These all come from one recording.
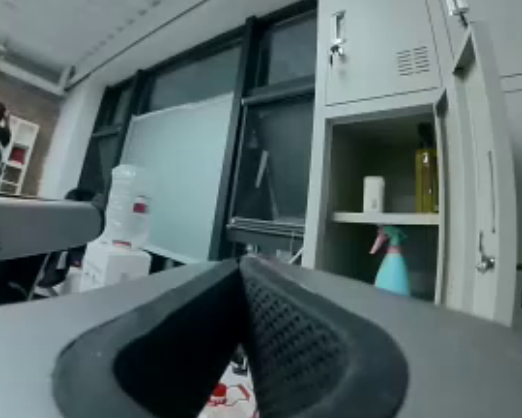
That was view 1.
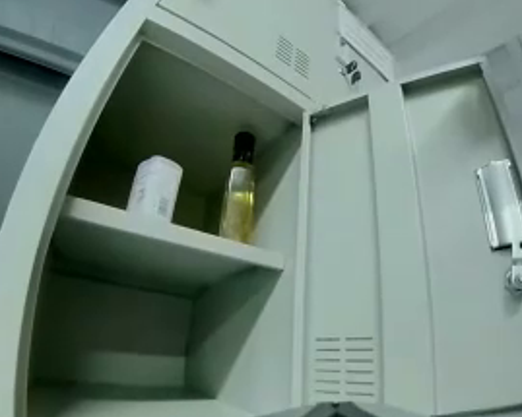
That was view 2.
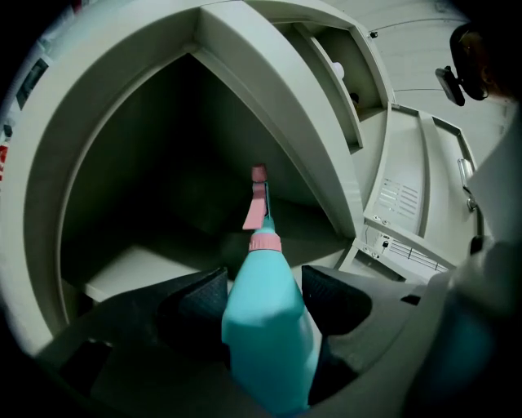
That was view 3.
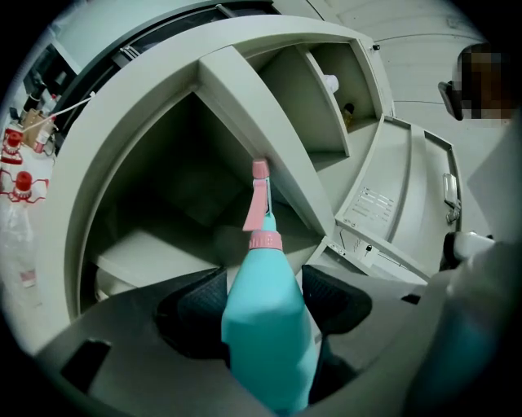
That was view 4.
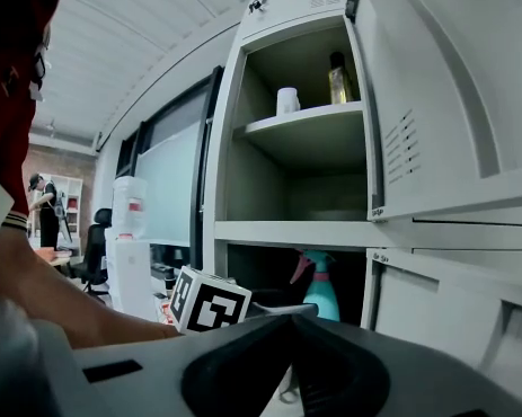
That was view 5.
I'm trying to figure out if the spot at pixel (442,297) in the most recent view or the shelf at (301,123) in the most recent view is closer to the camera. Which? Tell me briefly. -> It's the spot at pixel (442,297) in the most recent view.
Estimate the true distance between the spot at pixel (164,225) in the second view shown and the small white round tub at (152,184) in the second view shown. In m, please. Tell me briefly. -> The distance is about 0.05 m.
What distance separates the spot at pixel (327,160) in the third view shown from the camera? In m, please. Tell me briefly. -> I'd estimate 0.07 m.
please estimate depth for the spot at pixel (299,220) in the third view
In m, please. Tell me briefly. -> It's about 0.25 m away.
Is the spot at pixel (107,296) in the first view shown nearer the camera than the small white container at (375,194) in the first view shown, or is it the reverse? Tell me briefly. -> The spot at pixel (107,296) in the first view shown, by the look of it.
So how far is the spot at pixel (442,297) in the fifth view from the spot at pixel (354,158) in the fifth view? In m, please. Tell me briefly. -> Best guess: 0.46 m.
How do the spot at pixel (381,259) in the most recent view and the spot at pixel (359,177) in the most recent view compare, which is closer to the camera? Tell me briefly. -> The nearer one is the spot at pixel (381,259) in the most recent view.
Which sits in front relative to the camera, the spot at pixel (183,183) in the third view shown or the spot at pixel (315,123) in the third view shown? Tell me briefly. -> It looks like the spot at pixel (315,123) in the third view shown is nearer.
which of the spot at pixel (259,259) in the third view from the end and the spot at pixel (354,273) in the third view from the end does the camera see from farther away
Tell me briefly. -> The spot at pixel (354,273) in the third view from the end is deeper.
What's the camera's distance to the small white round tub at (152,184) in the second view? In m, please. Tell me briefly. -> That's 0.34 m.
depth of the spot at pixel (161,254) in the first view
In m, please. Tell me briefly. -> Close to 2.26 m.
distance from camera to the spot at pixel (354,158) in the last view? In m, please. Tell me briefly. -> 0.44 m from the camera.
